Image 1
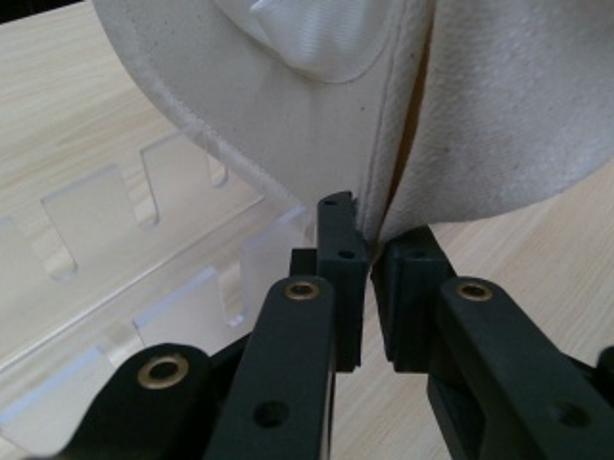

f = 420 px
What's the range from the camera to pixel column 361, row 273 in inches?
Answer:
Around 3.3 in.
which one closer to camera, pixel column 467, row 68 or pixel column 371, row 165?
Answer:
Pixel column 467, row 68 is closer to the camera.
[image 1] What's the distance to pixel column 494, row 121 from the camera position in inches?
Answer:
The camera is 3.0 in from pixel column 494, row 121.
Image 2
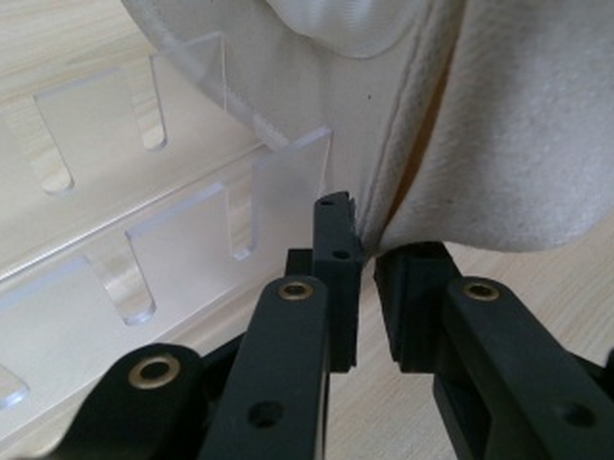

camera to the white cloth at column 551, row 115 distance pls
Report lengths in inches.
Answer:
Close to 2.8 in.
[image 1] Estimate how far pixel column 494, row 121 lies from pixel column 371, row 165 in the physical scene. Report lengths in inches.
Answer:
They're about 1.0 in apart.
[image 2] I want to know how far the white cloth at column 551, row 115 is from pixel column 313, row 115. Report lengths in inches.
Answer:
Best guess: 3.1 in.
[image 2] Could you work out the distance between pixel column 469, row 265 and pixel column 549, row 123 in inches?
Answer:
Roughly 4.8 in in a straight line.
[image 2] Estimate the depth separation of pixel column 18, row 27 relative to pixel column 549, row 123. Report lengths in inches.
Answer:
7.7 in, approximately.
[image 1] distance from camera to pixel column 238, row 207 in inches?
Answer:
Close to 9.2 in.
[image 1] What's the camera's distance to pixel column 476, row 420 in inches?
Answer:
About 2.7 in.
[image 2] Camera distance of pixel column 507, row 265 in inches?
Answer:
It's about 7.3 in away.
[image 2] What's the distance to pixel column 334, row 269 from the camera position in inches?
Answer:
Pixel column 334, row 269 sits about 3.3 in away.
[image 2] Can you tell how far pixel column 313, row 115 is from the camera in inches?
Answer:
The depth is 5.4 in.
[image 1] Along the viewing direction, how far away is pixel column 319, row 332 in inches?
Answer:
I'd say 2.6 in.
